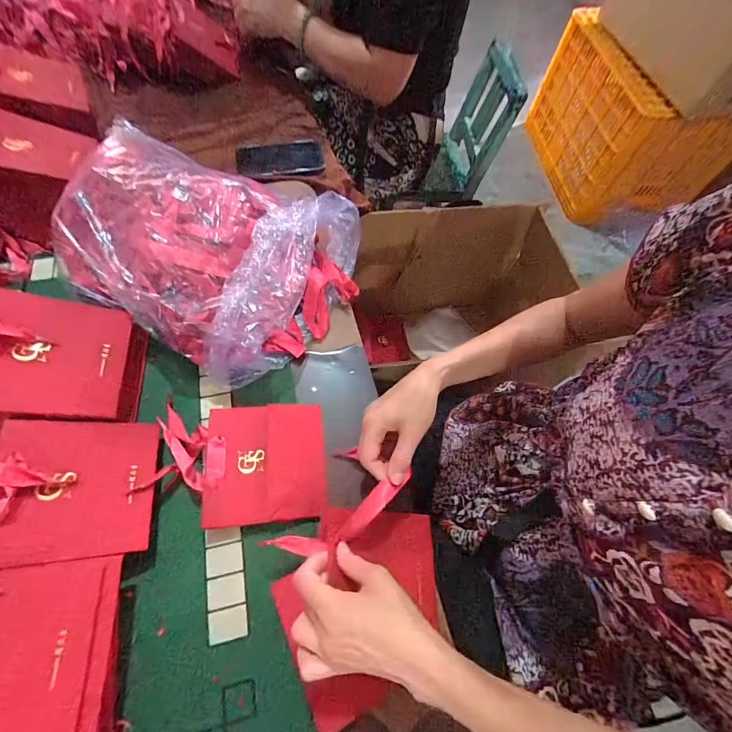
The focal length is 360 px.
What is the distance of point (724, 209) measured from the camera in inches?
9.58

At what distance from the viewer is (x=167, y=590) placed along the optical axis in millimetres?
388

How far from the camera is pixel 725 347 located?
0.218 metres

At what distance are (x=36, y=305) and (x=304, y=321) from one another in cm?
30.8

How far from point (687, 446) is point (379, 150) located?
84.9cm

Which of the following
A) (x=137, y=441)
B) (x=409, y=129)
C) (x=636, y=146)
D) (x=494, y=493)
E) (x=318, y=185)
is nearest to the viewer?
(x=137, y=441)

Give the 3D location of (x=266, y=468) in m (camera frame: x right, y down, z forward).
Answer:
(-0.122, 0.124, 0.437)

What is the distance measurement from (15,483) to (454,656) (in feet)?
1.398

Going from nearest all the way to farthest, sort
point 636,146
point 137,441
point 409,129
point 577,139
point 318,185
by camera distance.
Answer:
point 137,441, point 318,185, point 409,129, point 636,146, point 577,139

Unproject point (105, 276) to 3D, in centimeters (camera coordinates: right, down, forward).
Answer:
(-33.4, -11.5, 46.1)

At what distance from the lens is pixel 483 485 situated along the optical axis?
1.633 ft

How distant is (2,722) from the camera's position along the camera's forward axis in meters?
0.282

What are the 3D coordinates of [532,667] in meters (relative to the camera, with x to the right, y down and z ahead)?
(0.189, 0.341, 0.408)

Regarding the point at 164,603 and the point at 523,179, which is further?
the point at 523,179

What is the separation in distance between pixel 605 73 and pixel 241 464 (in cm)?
155.0

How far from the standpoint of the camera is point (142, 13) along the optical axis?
28.06 inches

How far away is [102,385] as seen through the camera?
16.66 inches

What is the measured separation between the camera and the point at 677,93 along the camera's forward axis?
100.3 cm

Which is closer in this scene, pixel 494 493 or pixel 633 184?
pixel 494 493

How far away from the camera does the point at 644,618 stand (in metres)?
0.256

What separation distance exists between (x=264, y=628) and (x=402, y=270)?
0.811 m

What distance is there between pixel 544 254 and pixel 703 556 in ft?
2.915
